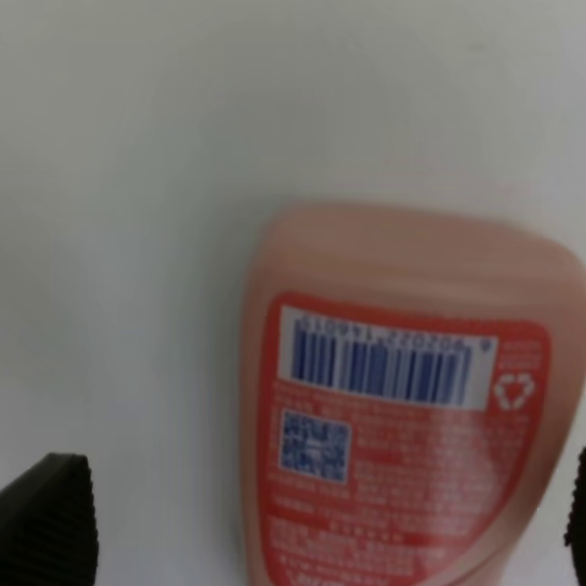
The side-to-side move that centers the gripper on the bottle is 14 mm to the right.
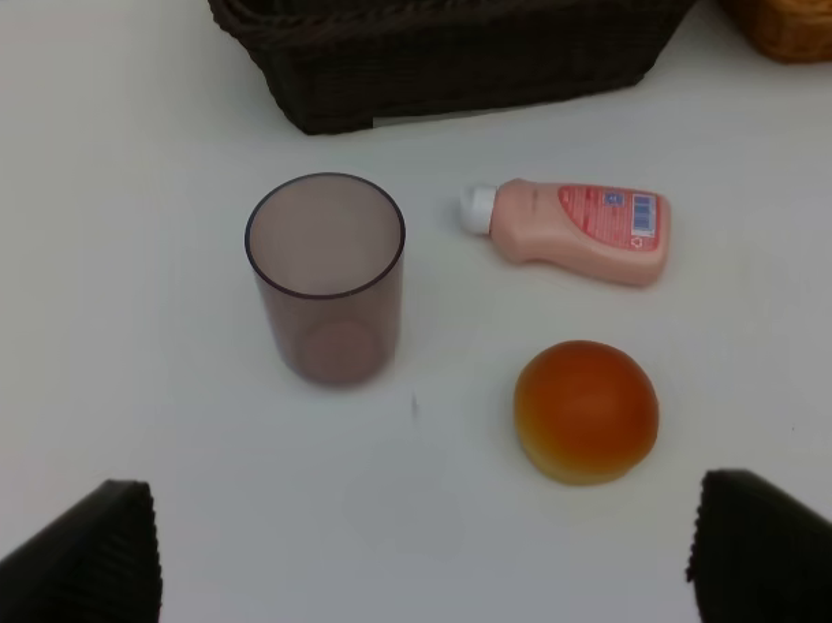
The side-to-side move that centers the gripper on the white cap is 41 mm to the right.
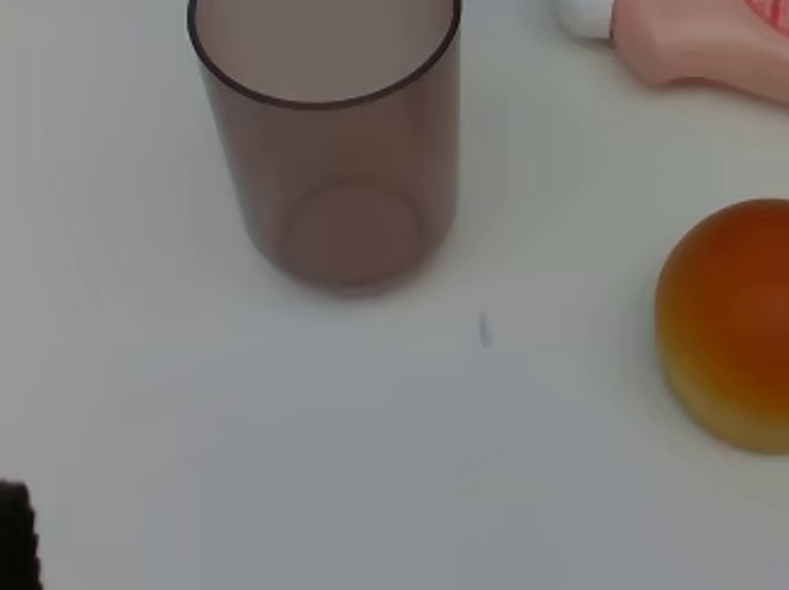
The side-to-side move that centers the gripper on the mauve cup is 40 mm to the left.
